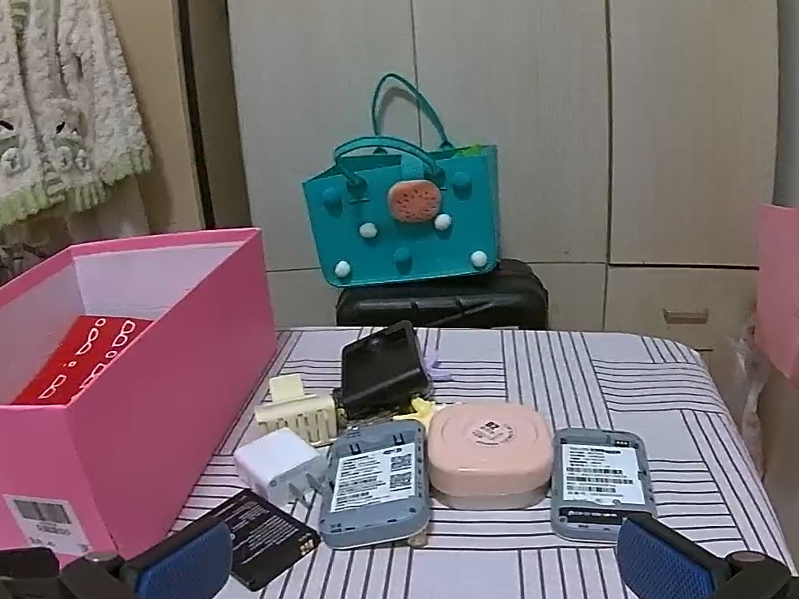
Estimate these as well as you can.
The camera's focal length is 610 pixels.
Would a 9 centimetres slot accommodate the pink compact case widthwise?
yes
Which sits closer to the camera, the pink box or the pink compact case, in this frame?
Weighing the pink box against the pink compact case for camera distance, the nearer is the pink box.
